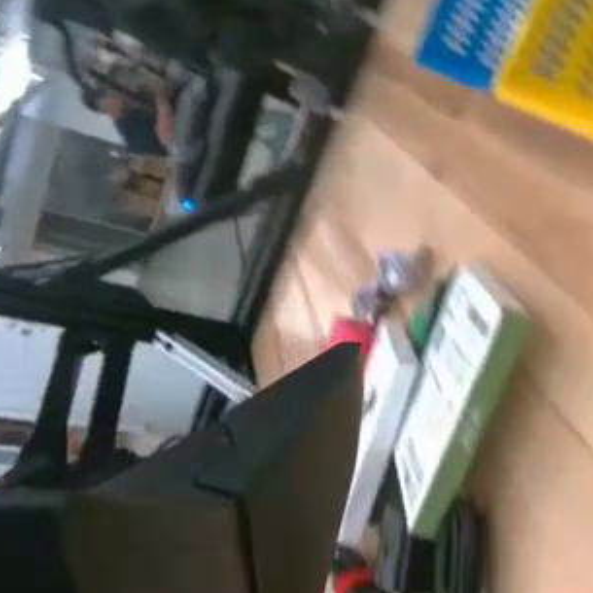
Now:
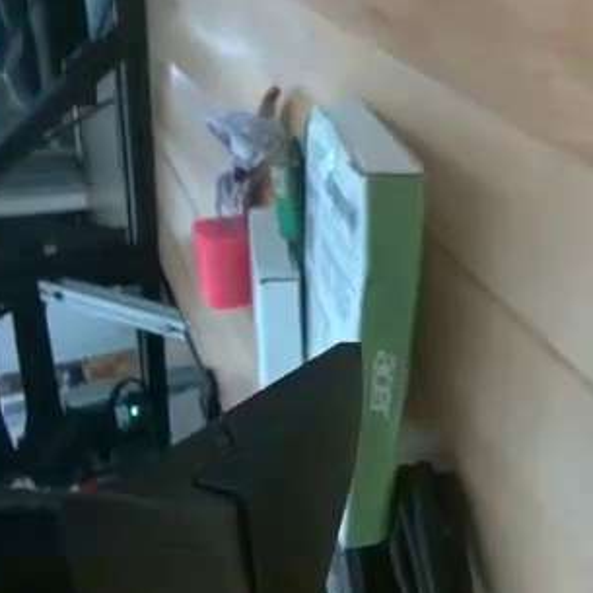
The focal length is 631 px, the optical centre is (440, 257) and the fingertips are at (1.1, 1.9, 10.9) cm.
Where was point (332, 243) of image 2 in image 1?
[462, 342]
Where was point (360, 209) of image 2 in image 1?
[493, 321]
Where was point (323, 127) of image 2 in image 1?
[467, 276]
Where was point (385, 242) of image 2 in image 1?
[501, 344]
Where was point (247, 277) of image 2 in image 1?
[364, 360]
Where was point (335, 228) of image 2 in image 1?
[468, 334]
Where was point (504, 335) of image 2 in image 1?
[548, 425]
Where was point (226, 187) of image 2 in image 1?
[361, 300]
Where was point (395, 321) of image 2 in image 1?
[487, 399]
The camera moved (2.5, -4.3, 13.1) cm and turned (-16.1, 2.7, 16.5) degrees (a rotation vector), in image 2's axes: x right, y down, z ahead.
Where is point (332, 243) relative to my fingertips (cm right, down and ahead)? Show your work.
Match in image 1: (462, 342)
Lens distortion: small
With the camera's turn undone = (462, 342) rotated by (16.1, -2.7, -16.5) degrees = (430, 160)
Shift in x = 430 - 332 = 98 px
Pixels from centre = 430 - 440 = -10 px
Depth = (focal length * move right - pixels from centre * move ahead) / shift = (631 * 2.5 - (-10) * 13.1) / 98 = (1577.5 - (-131)) / 98 = 1708.5 / 98 = 17.4 cm
Right of the camera = (x - centre x) * depth / focal length = (332 - 440) * 17.4 / 631 = -3.0 cm
Down from the camera = (y - centre y) * depth / focal length = (243 - 257) * 17.4 / 631 = -0.4 cm
From the fingertips = (right, down, depth) - fingertips = (-3.0, -0.4, 17.4) - (1.1, 1.9, 10.9) = (-4.1, -2.3, 6.5) cm
Would the fingertips close on that exact spot? no
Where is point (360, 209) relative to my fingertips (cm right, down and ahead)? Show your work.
Match in image 1: (493, 321)
Lens distortion: small
With the camera's turn undone = (493, 321) rotated by (16.1, -2.7, -16.5) degrees = (454, 131)
Shift in x = 454 - 360 = 94 px
Pixels from centre = 454 - 440 = 14 px
Depth = (focal length * move right - pixels from centre * move ahead) / shift = (631 * 2.5 - 14 * 13.1) / 94 = (1577.5 - 183.4) / 94 = 1394.1 / 94 = 14.8 cm
Right of the camera = (x - centre x) * depth / focal length = (360 - 440) * 14.8 / 631 = -1.9 cm
Down from the camera = (y - centre y) * depth / focal length = (209 - 257) * 14.8 / 631 = -1.1 cm
From the fingertips = (right, down, depth) - fingertips = (-1.9, -1.1, 14.8) - (1.1, 1.9, 10.9) = (-3.0, -3.0, 3.9) cm
Would the fingertips close on that exact spot? no
